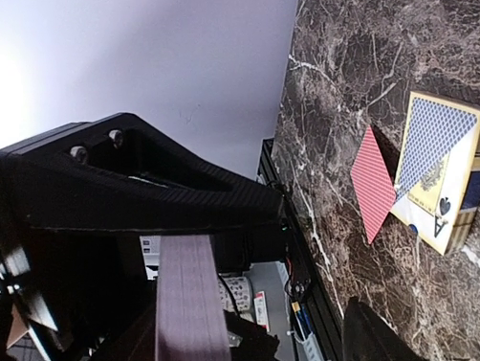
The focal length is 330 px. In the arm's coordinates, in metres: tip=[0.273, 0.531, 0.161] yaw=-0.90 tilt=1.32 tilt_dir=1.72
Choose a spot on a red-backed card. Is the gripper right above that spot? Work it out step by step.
Red-backed card: pixel (373, 185)
Spot straight below the gripper: (259, 319)
Offset right in the picture ≈ -0.138 m (as if seen from straight overhead; perspective puts the point's pixel right of the landing spot)
Offset up in the picture ≈ 0.033 m
Picture right, in the arm's axes = (cos(yaw), sin(yaw)) = (cos(-0.90), sin(-0.90)) = (0.622, -0.783)
Picture up, in the arm's axes = (-sin(yaw), cos(yaw)) = (0.783, 0.622)
Move = offset right × picture right + offset up × picture up = -0.138 × (0.622, -0.783) + 0.033 × (0.783, 0.622) = (-0.060, 0.129) m
New position = tip + move = (0.273, 0.531) + (-0.060, 0.129) = (0.213, 0.660) m
Distance to move = √((-0.060)² + 0.129²) = 0.142 m
Lined up (within 0.02 m)? 0.142 ≥ 0.02, so no
